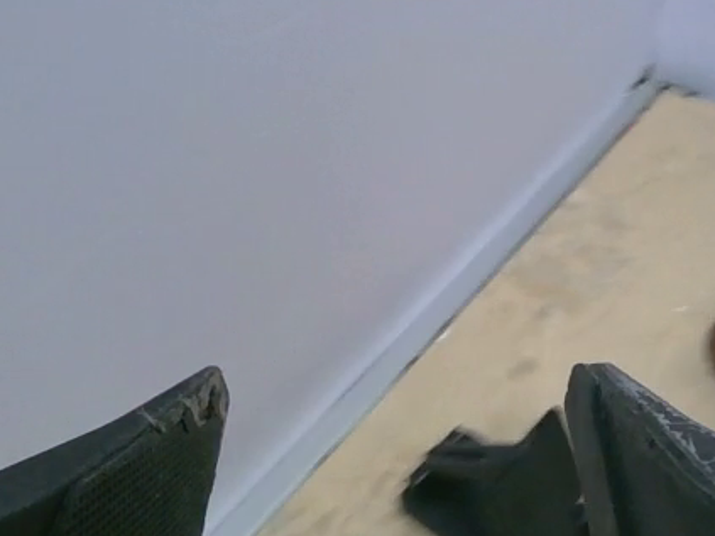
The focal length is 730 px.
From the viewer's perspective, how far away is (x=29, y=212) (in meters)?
0.313

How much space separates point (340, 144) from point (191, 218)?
0.358ft

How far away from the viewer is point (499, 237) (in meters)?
0.629

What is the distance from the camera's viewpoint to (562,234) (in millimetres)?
615

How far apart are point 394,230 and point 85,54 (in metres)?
0.263

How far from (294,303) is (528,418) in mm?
178

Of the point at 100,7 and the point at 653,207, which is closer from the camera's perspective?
the point at 100,7

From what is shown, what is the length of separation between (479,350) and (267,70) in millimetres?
269

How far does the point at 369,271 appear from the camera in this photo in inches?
20.36

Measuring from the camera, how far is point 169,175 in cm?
35.7

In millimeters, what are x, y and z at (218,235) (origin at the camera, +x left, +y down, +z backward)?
(72, -17, -396)

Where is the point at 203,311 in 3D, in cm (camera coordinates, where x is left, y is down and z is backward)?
(8.2, 2.4, -40.9)

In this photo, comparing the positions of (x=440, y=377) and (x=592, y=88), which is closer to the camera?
(x=440, y=377)

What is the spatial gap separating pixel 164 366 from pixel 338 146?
0.523ft

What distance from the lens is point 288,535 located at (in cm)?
46.4

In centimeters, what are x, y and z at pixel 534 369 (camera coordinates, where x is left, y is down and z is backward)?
(-13.0, 7.4, -51.8)

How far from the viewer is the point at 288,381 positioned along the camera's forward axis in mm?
494

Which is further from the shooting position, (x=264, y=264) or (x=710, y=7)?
(x=710, y=7)

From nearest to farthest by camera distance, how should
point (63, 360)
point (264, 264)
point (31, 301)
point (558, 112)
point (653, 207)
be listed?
point (31, 301) → point (63, 360) → point (264, 264) → point (653, 207) → point (558, 112)

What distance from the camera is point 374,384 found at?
1.770 ft

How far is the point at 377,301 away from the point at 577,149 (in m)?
0.295

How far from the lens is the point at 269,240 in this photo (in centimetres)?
42.8

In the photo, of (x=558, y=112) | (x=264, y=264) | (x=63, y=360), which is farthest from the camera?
(x=558, y=112)
